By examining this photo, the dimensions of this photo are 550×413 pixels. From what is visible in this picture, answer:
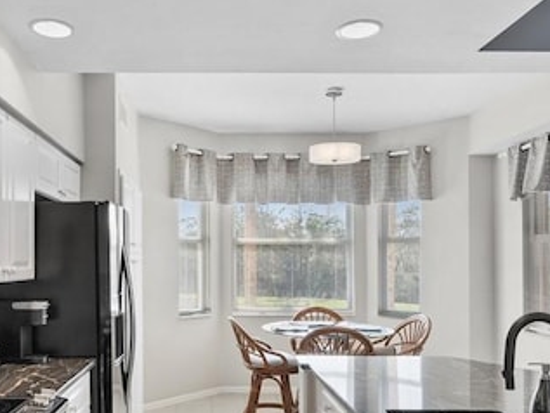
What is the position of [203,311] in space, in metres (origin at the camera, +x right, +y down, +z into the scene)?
(-0.76, 1.11, 5.94)

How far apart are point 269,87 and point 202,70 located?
1.67 metres

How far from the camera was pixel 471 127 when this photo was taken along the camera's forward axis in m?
5.60

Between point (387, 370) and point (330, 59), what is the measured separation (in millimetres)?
1503

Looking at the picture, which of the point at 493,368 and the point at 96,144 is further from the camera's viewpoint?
the point at 96,144

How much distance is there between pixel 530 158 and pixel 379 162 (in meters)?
1.63

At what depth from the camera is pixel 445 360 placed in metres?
3.01

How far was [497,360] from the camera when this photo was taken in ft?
17.6

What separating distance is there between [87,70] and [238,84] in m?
1.74

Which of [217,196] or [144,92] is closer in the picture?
[144,92]

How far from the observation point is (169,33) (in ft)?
8.30

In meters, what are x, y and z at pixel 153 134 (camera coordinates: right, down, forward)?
(-1.17, -0.68, 5.48)

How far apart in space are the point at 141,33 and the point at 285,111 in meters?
2.98

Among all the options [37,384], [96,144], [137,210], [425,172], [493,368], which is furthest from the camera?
[425,172]

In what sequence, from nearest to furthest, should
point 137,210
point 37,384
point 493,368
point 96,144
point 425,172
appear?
1. point 37,384
2. point 493,368
3. point 96,144
4. point 137,210
5. point 425,172

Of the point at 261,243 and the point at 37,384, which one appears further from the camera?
the point at 261,243

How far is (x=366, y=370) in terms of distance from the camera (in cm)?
264

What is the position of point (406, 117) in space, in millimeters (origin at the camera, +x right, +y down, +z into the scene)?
(1215, -822, 5734)

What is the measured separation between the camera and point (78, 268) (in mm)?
2906

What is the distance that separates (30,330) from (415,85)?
341 cm

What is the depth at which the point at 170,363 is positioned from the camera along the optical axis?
5.44 m

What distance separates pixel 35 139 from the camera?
2932 mm

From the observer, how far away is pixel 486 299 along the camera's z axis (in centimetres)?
539
